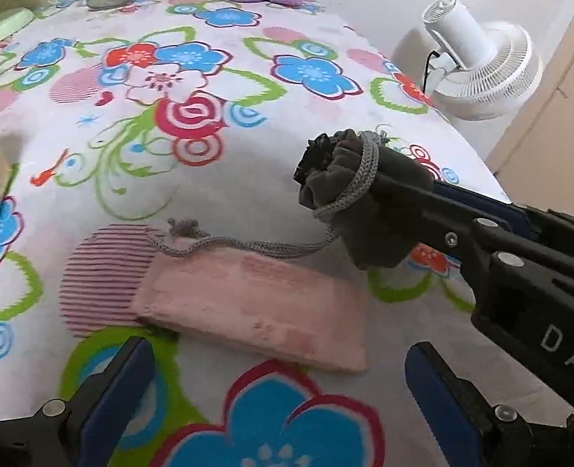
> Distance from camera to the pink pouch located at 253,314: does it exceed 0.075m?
Yes
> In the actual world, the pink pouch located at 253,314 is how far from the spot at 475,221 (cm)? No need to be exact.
Around 9cm
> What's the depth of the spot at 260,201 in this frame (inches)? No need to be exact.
Around 7in
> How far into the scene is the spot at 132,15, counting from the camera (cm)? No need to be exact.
Around 32cm
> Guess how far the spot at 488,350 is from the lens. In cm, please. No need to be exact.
Around 14cm
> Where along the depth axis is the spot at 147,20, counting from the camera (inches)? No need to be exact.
Around 12in
